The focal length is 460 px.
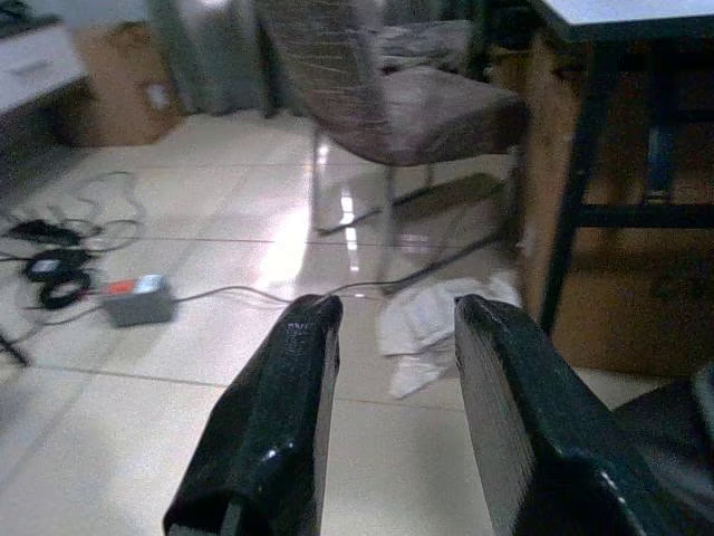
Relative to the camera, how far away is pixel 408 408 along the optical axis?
0.908 meters

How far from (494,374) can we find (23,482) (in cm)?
113.0

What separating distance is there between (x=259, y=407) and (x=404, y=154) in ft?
3.057

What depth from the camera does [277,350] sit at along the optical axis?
7.2 cm

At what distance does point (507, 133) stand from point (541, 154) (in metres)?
0.206

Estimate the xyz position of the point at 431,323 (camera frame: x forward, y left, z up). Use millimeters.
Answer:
(1000, -153, -122)

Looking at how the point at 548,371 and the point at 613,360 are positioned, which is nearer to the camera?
the point at 548,371

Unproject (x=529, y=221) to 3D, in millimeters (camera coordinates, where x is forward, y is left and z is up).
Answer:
(1010, -374, 102)

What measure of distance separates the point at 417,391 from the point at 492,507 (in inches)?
34.88

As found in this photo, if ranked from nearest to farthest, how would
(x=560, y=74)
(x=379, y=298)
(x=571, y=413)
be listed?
(x=571, y=413), (x=560, y=74), (x=379, y=298)

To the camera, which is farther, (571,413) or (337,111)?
(337,111)

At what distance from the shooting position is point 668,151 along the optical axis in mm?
542

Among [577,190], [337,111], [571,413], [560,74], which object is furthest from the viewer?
[337,111]

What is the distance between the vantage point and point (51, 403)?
1016 mm

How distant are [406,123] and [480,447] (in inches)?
37.34

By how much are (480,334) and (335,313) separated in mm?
28

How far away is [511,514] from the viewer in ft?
0.222

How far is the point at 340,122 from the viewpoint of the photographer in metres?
0.927

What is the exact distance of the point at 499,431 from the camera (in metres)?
0.074

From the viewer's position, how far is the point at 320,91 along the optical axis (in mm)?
896

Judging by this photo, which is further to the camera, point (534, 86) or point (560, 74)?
point (534, 86)

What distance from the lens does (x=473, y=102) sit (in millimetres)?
1015

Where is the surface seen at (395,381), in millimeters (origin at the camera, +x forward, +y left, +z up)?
(952, -71, -238)
